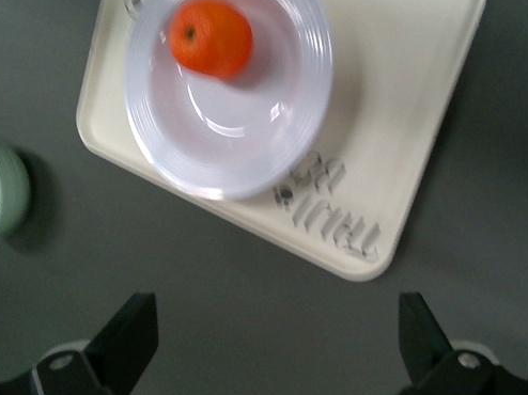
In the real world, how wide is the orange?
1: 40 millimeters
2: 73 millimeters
2
